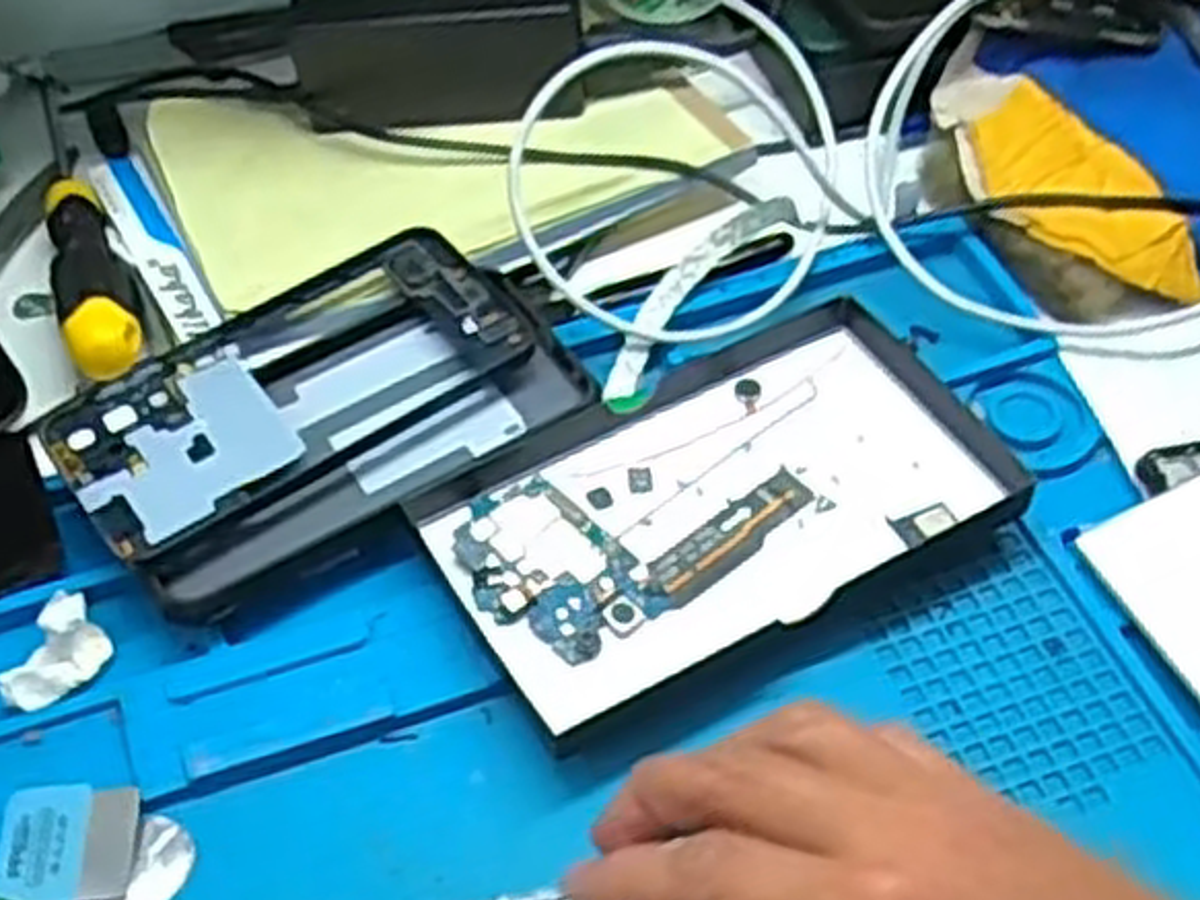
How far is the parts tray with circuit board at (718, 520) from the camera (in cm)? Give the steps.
Opposite edges: (475, 632), (957, 397)
Real size parallel to the image plane: about 17.5 cm
Size in the image = sqrt((957 - 475)^2 + (632 - 397)^2) = 536 px
Focal length: about 1420 px
Distance = focal length * real size / size in the image = 1420 * 17.5 / 536 = 46.4 cm
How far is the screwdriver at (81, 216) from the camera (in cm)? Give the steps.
Opposite edges: (43, 86), (142, 361)
Real size parallel to the image plane: about 11.6 cm
Size in the image = sqrt((142 - 43)^2 + (361 - 86)^2) = 292 px
Distance = focal length * real size / size in the image = 1420 * 11.6 / 292 = 56.4 cm
